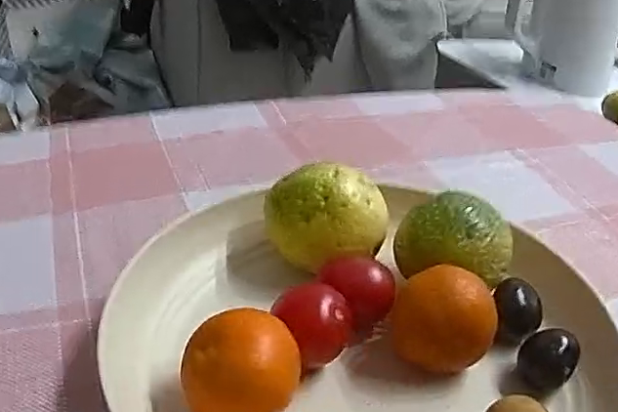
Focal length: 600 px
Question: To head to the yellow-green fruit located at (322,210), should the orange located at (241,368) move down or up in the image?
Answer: Up

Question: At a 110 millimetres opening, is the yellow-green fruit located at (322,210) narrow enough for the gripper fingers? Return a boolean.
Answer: True

